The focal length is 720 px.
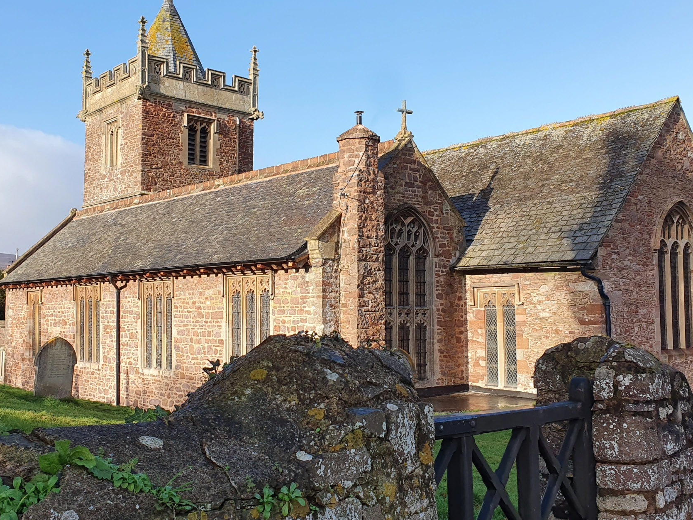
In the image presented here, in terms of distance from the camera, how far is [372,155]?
14.5 metres

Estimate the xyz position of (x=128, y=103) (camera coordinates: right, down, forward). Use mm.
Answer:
(-9252, -6658, 29666)

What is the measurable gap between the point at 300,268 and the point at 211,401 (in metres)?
12.0

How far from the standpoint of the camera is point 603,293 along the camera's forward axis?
1521 centimetres

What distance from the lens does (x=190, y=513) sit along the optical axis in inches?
89.8

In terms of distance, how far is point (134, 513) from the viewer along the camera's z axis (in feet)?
7.07

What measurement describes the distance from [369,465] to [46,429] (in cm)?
122

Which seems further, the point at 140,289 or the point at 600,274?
the point at 140,289

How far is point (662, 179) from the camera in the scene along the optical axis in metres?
17.3

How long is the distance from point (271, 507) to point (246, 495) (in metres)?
0.12

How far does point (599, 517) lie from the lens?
490 centimetres

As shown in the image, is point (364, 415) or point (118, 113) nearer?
point (364, 415)

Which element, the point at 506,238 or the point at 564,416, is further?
the point at 506,238

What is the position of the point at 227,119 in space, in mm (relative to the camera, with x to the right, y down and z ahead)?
(-5331, -6292, 31621)

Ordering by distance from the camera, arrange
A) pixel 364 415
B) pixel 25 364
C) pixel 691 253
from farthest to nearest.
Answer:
pixel 25 364
pixel 691 253
pixel 364 415

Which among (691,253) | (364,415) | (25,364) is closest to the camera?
(364,415)

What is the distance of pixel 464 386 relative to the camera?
1728 cm

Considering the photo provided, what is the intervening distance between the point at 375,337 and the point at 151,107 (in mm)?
18728

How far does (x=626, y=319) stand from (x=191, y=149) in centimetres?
2051

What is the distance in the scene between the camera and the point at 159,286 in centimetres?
1880

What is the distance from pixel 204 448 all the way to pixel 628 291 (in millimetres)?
15084

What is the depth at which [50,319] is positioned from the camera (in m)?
23.1

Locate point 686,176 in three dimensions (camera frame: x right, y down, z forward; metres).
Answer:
(8.36, -2.08, 18.09)
